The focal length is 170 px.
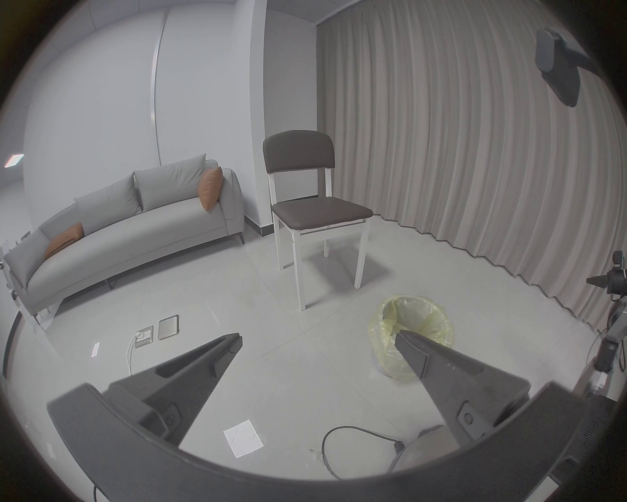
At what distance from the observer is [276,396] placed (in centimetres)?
45.7

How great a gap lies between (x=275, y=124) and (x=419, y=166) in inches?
67.87

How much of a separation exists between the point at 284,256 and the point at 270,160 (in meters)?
0.681

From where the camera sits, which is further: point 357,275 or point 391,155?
point 391,155

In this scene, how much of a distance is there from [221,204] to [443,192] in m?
1.876

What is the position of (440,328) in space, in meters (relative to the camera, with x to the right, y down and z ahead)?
(0.397, 0.238, 0.422)

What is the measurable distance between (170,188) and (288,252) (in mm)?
1226

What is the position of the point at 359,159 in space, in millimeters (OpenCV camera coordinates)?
(542, -1086, 1797)

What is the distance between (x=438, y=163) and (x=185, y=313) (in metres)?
2.149

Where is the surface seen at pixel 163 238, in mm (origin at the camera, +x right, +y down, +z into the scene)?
(-1056, -100, 950)

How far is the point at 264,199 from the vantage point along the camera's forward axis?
4.606 ft

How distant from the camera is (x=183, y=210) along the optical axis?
3.331 feet

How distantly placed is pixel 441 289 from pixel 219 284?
1.367m

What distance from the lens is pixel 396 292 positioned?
0.882 metres

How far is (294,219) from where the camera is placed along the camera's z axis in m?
0.613

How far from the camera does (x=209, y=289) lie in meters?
0.913

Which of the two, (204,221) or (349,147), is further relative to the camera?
(349,147)

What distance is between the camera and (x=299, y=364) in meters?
0.567

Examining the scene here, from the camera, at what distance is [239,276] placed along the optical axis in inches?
40.36

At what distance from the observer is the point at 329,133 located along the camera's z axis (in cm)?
200.8

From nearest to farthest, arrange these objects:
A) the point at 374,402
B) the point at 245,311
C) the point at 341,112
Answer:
the point at 374,402 < the point at 245,311 < the point at 341,112

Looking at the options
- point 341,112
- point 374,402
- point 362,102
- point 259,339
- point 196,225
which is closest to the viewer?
point 374,402

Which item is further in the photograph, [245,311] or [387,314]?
[245,311]
